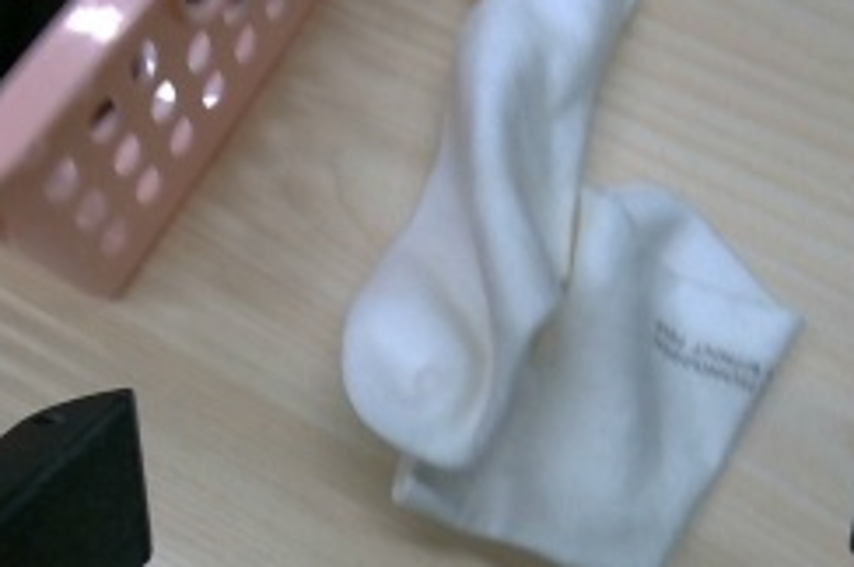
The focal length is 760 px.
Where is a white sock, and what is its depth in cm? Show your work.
Position in the image: (565, 386)
Opposite edges: (425, 193), (791, 333)
Size in the image = sqrt((791 - 425)**2 + (333 - 193)**2) = 392 px
True size ~ 10.3 cm
Distance = focal length * true size / size in the image = 760 * 10.3 / 392 = 20.0 cm
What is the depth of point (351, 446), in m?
0.193
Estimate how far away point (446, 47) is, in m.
0.219
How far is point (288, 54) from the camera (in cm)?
21.7
